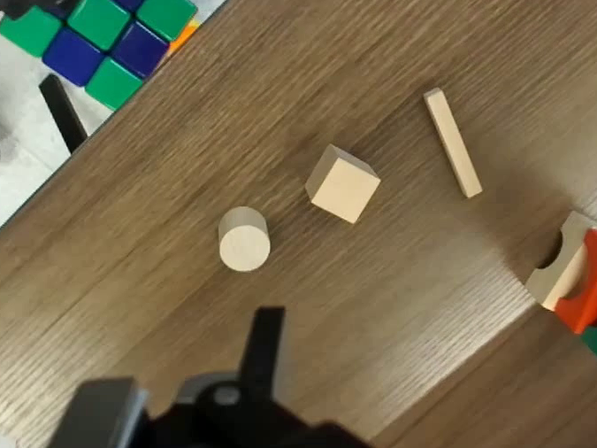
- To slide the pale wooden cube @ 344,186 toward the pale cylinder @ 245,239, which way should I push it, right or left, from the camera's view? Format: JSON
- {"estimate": "left"}
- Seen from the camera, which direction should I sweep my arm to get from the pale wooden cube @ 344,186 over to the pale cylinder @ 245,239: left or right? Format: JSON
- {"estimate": "left"}
